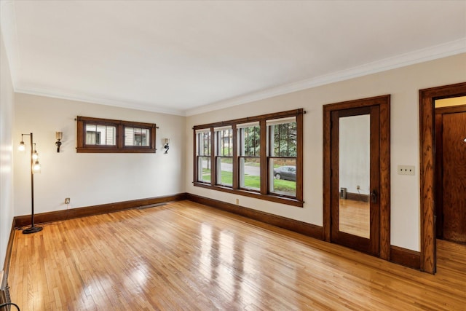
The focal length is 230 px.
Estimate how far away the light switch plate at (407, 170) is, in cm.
301.4
